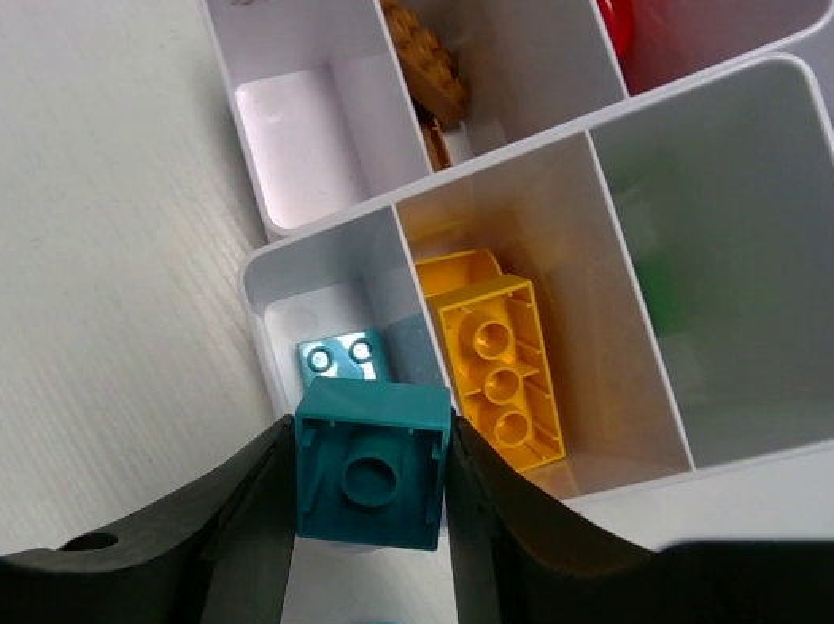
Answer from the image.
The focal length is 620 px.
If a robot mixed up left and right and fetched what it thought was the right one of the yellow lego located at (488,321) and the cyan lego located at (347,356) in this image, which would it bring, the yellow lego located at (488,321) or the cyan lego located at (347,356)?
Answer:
The cyan lego.
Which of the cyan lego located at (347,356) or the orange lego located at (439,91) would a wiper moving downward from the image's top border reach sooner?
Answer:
The orange lego.
